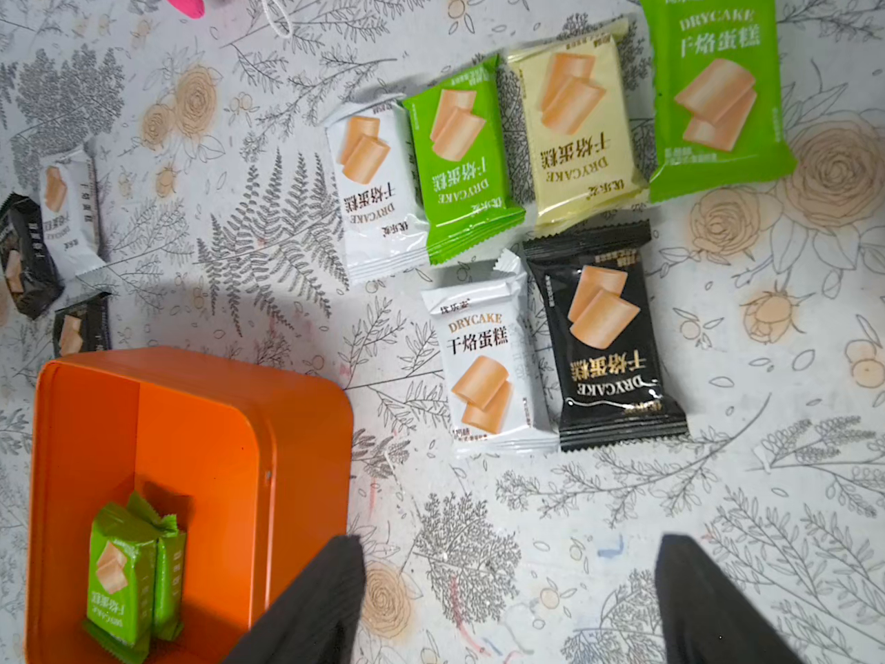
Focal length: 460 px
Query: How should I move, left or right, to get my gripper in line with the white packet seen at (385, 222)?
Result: Left.
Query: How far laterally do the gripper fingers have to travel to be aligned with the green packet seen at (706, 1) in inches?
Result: Right: 2.9 inches.
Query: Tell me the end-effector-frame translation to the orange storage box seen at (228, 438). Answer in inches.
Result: Left: 7.0 inches / down: 4.6 inches / forward: 6.3 inches.
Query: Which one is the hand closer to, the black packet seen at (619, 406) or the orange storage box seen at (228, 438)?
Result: The black packet.
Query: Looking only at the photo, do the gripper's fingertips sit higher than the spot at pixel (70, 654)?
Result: Yes.
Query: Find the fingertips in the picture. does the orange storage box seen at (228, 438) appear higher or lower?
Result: Higher.
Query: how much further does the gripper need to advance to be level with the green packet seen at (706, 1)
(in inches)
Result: ~5.6 inches.
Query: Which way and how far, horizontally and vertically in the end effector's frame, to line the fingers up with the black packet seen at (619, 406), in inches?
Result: Right: 1.7 inches / down: 1.4 inches.
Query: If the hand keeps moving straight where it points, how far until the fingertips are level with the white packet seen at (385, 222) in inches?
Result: ~6.4 inches.
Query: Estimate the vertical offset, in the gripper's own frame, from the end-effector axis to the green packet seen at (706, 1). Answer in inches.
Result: Up: 4.0 inches.
